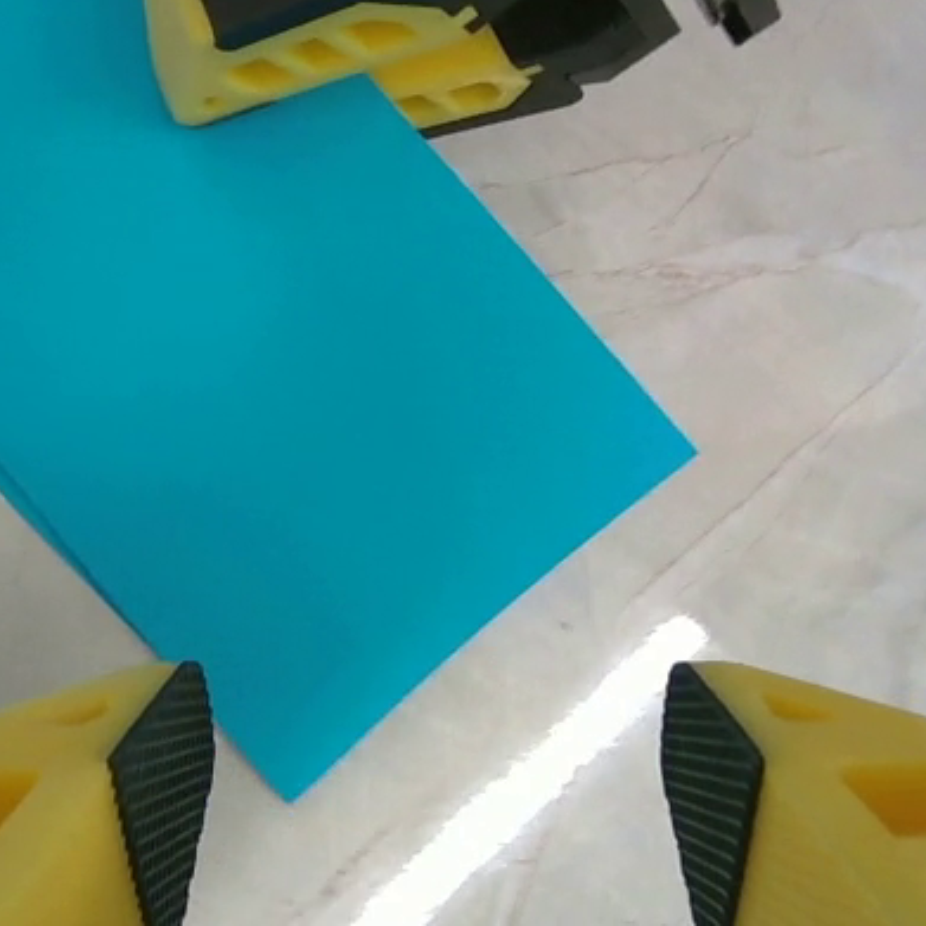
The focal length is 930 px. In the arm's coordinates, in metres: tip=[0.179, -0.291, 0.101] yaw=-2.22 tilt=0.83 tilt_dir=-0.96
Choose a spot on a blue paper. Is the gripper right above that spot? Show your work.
Blue paper: pixel (280, 382)
Spot straight below the gripper: (289, 693)
Offset right in the image ≈ -0.006 m
Offset up in the image ≈ 0.054 m
Image right, in the arm's axes = (cos(yaw), sin(yaw)) = (cos(-2.22), sin(-2.22)) = (-0.605, -0.797)
Image up, in the arm's axes = (-sin(yaw), cos(yaw)) = (0.797, -0.605)
Move = offset right · image right + offset up · image up = -0.006 · (-0.605, -0.797) + 0.054 · (0.797, -0.605) = (0.047, -0.028) m
Target = tip + move = (0.179, -0.291) + (0.047, -0.028) = (0.226, -0.319) m
Distance to move = √(0.047² + (-0.028)²) = 0.055 m
Lined up (within 0.02 m)? 0.055 ≥ 0.02, so no
